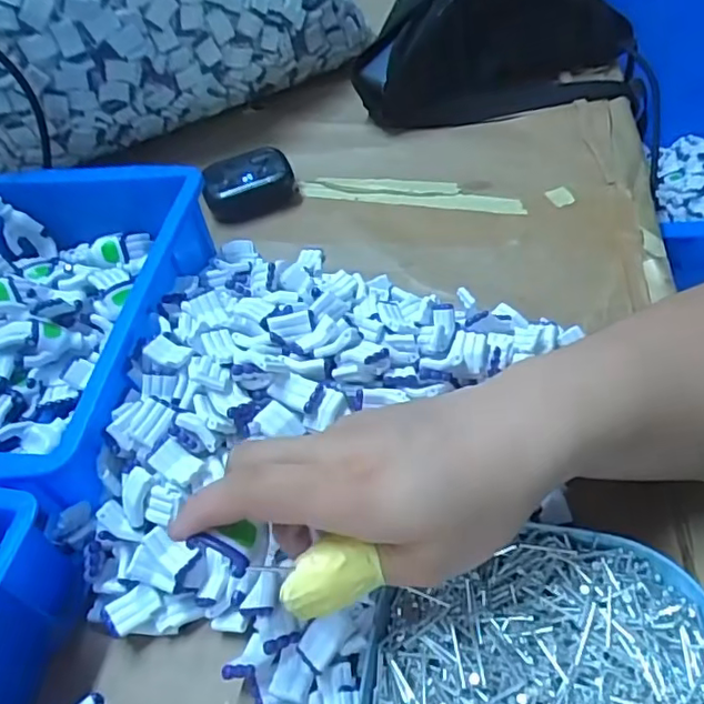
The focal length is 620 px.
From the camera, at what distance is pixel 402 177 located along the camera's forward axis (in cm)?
51.6

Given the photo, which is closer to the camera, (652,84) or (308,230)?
(308,230)

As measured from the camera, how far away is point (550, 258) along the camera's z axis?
17.22 inches

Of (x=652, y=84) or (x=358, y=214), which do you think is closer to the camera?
(x=358, y=214)

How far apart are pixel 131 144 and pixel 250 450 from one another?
0.430 meters

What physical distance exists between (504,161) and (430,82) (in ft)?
0.319

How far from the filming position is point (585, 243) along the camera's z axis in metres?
0.441

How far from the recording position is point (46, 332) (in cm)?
40.0

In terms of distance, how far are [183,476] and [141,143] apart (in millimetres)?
414

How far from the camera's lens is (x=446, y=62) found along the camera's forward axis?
0.540 meters

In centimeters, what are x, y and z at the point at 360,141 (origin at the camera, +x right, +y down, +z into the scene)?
(0.7, -18.8, 55.8)

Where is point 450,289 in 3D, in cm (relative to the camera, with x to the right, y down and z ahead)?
(6.7, -4.2, 42.3)

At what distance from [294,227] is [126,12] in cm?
20.2

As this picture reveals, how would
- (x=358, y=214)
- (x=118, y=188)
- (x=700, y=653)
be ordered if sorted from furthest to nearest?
(x=358, y=214) → (x=118, y=188) → (x=700, y=653)

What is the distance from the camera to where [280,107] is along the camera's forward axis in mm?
620

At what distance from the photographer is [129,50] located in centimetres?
49.0

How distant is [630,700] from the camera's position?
24.3 cm

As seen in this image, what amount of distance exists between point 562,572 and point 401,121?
415mm

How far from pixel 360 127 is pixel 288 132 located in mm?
70

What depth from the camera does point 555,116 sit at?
547 millimetres

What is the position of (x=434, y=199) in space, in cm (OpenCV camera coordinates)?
(6.5, -12.1, 49.4)

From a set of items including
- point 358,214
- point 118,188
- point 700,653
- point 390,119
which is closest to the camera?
point 700,653
